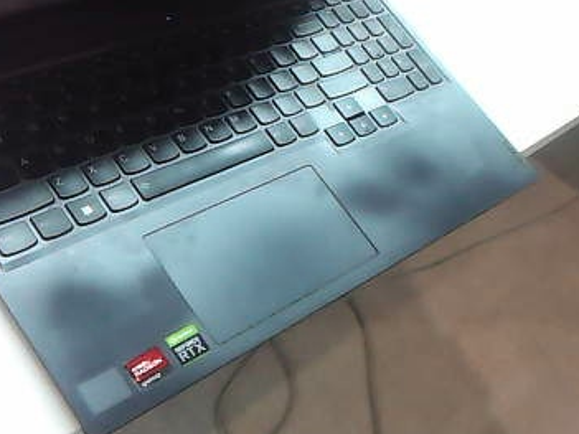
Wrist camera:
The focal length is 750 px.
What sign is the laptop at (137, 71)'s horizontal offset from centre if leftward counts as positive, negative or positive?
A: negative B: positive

B

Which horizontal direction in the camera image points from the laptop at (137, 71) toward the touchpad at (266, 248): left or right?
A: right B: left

A

